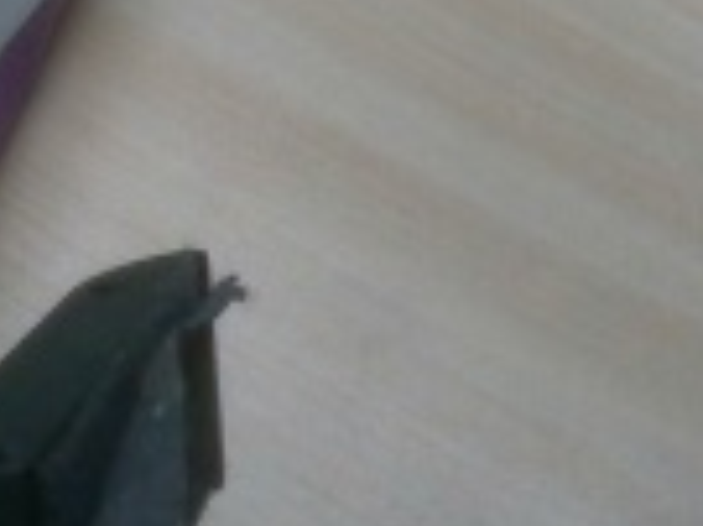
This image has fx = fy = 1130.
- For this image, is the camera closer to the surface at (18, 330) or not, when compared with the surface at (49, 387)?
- nope
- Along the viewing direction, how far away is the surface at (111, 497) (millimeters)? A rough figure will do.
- approximately 75 mm
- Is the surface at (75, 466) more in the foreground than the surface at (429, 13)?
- yep
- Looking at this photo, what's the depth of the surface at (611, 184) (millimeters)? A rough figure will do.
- approximately 152 mm
